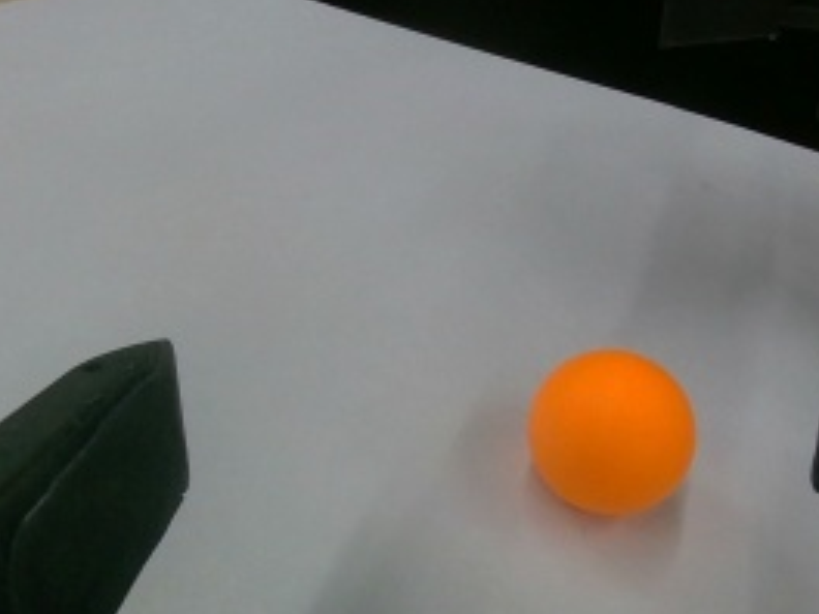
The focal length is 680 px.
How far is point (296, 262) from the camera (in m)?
0.24
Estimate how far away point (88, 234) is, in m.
0.23
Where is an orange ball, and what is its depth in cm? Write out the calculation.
Pixel: (612, 413)
Edge pixels: (612, 351), (612, 513)
Apparent size = 513 - 351 = 162 px
Actual size: about 3.8 cm
Depth = focal length * actual size / apparent size = 680 * 3.8 / 162 = 16.0 cm
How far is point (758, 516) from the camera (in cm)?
18.0
